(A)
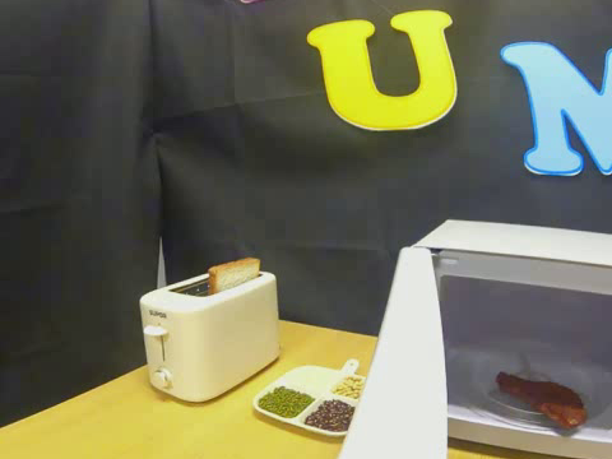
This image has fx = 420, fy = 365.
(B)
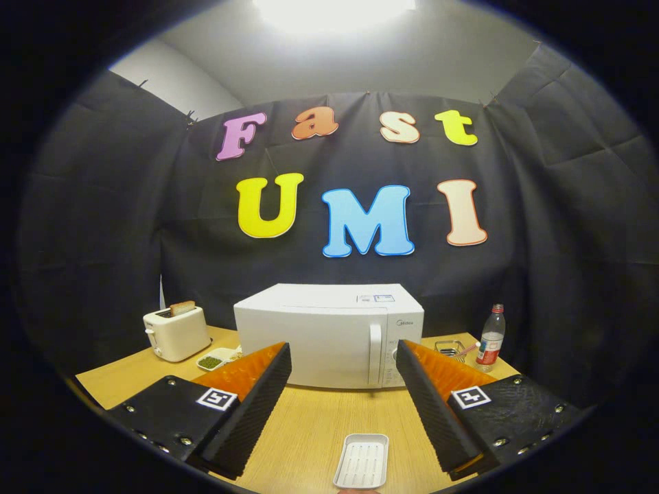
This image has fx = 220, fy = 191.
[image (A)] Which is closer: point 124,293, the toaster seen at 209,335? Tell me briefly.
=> Closer: the toaster seen at 209,335
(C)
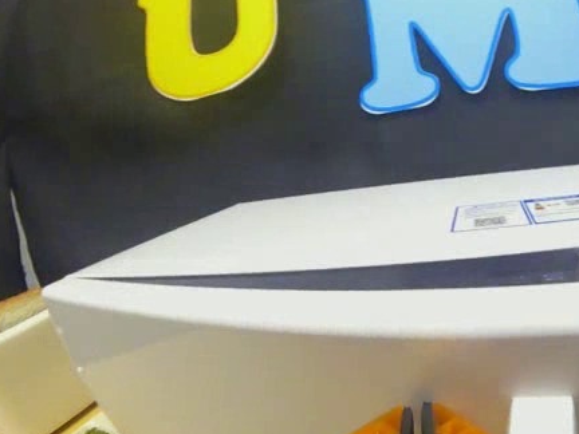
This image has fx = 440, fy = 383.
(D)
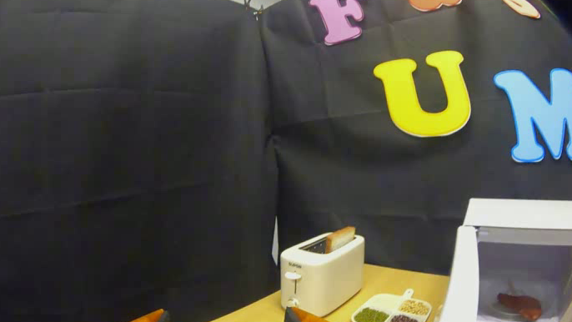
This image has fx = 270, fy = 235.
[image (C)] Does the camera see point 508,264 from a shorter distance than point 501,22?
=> Yep
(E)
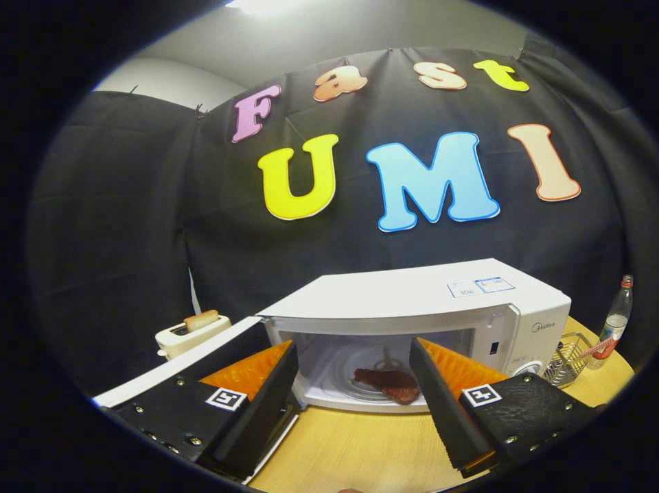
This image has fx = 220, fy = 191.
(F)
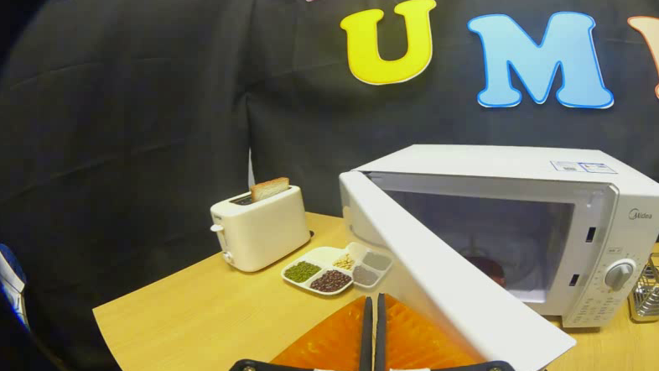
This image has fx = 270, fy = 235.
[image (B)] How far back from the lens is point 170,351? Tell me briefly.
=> 472 millimeters from the camera.
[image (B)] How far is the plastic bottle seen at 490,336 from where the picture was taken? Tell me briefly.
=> Maybe 397 millimeters.
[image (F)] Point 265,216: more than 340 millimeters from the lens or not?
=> Yep
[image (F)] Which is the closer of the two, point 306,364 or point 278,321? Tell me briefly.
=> Point 306,364 is nearer.
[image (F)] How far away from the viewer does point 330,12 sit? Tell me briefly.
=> I'd estimate 791 millimeters.
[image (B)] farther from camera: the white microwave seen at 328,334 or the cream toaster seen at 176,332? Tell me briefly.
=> The cream toaster is the farther one.
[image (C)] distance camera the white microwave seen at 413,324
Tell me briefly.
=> Roughly 133 millimeters from the viewpoint.
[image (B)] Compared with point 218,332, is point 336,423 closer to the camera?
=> Yep
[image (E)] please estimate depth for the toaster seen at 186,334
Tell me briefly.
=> The toaster seen at 186,334 sits about 407 millimeters away.
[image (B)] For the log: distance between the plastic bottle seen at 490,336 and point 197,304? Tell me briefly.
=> Roughly 1160 millimeters in a straight line.
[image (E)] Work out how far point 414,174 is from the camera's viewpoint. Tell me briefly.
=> Point 414,174 sits about 584 millimeters away.
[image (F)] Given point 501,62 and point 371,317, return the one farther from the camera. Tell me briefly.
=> Point 501,62 is further.
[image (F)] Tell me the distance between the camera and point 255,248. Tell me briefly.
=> It's roughly 569 millimeters from the lens.
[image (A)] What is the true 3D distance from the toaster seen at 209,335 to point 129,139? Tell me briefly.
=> I get 692 millimeters.
